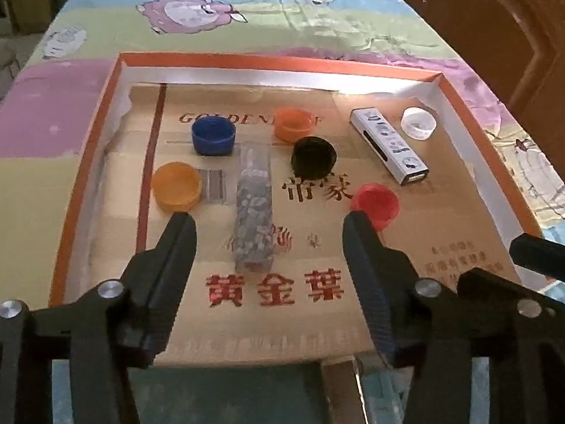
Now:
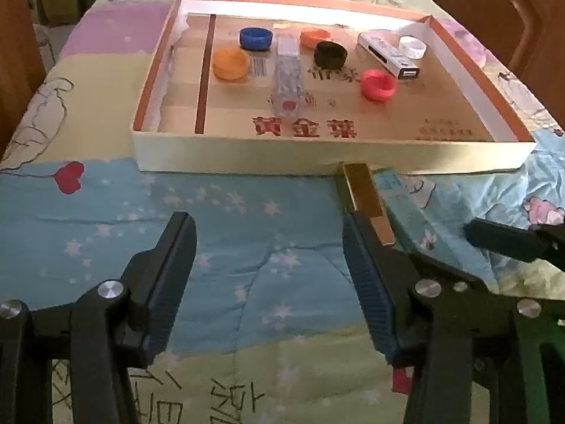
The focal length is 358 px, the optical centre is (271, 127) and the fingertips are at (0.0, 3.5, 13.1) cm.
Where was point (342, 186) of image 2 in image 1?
[321, 387]
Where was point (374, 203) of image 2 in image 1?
[358, 416]
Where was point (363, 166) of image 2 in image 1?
[349, 365]
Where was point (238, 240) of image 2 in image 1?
out of view
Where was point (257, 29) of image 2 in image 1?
[216, 119]
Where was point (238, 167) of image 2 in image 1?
[187, 358]
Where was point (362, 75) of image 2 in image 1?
[354, 187]
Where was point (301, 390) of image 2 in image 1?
out of view
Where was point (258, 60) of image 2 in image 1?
[215, 173]
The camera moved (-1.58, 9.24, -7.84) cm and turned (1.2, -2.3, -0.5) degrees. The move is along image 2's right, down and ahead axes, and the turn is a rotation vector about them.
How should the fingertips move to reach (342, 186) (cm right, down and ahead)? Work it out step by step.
Same point in image 1: (321, 387)
Lens distortion: too large to triangulate
Depth by eye: about 21.3 cm
Right of the camera = (x - centre x) * depth / focal length = (342 - 271) * 21.3 / 358 = 4.2 cm
Down from the camera = (y - centre y) * depth / focal length = (186 - 127) * 21.3 / 358 = 3.5 cm
Offset = (right, down, depth) - fingertips = (4.2, 3.5, 21.3) - (0.0, 3.5, 13.1) = (4.2, 0.0, 8.2) cm
Between the fingers? no
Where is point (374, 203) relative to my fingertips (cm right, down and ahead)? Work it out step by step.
Same point in image 1: (358, 416)
Lens distortion: too large to triangulate
Depth by eye: about 19.5 cm
Right of the camera: about 5.9 cm
Down from the camera: about 4.3 cm
Offset = (right, down, depth) - fingertips = (5.9, 4.3, 19.5) - (0.0, 3.5, 13.1) = (5.9, 0.8, 6.4) cm
Between the fingers? no
